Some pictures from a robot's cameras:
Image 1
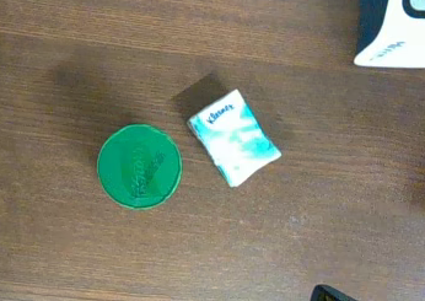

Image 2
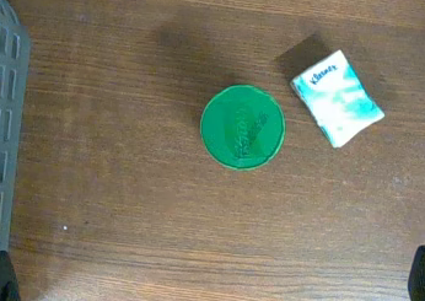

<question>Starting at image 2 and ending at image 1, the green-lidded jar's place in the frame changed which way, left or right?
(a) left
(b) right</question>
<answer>a</answer>
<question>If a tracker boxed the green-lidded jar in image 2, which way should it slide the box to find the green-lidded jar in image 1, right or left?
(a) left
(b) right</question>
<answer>a</answer>
